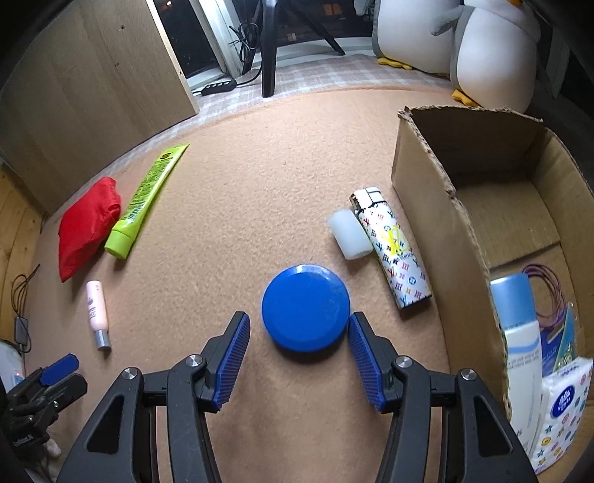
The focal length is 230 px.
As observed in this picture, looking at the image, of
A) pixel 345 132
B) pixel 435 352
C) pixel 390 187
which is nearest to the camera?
pixel 435 352

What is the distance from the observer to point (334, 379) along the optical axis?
118 millimetres

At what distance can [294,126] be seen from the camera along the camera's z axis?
20.6 cm

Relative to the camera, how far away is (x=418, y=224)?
126 mm

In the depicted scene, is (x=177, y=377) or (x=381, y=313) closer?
(x=177, y=377)

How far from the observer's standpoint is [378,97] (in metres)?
0.207

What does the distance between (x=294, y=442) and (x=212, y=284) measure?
12.1 centimetres

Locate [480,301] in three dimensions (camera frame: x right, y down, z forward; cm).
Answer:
(7.1, 1.7, 6.8)

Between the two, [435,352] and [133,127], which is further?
[133,127]

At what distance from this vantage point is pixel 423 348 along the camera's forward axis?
114 millimetres

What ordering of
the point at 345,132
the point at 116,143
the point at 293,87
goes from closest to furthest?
the point at 345,132 < the point at 293,87 < the point at 116,143

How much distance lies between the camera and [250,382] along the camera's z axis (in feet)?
0.414

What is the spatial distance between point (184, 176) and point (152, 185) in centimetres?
3.9

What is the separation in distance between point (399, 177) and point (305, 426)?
169 mm

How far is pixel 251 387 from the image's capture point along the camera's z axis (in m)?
0.125

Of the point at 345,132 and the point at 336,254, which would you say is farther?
the point at 345,132

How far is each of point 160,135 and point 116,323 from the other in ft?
0.933

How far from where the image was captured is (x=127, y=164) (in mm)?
272

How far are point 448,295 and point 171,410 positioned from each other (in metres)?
0.129

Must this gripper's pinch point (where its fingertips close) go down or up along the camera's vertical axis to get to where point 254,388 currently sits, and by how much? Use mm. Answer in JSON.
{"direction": "down", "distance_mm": 44}

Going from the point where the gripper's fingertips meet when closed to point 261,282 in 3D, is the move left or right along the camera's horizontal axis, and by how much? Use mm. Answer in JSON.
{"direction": "left", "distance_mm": 25}

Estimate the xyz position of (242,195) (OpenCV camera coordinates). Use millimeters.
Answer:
(-46, -51, 182)

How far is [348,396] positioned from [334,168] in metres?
0.165

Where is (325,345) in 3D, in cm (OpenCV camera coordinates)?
(1.4, 4.7, 11.6)

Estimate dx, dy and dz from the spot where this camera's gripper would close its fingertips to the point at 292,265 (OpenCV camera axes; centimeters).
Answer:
(-0.5, -3.1, 2.1)

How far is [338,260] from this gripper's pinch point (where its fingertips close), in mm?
45

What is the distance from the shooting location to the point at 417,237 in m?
0.133
